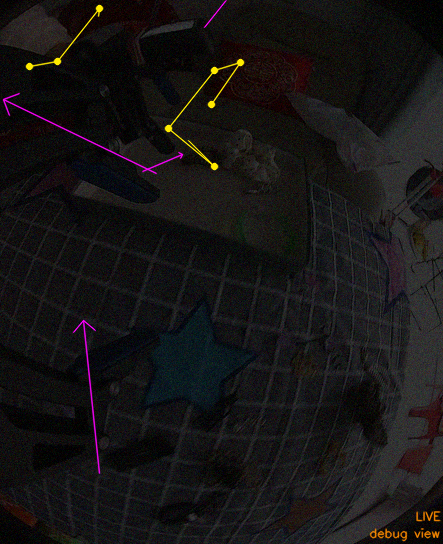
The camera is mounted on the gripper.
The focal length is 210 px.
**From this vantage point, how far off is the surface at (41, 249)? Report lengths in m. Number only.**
0.206

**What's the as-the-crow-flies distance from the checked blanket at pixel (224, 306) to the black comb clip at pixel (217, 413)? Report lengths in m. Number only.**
0.118

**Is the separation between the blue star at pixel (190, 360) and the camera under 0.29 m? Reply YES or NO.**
YES

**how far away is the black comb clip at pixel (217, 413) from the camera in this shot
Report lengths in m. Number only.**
0.177

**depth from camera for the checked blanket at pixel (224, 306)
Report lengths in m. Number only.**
0.221

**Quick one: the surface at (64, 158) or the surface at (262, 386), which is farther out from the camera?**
surface at (262, 386)

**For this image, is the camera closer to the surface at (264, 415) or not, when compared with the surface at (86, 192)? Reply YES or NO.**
YES

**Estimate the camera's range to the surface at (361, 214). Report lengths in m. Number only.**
0.325

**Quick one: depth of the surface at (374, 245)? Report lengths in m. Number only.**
0.306

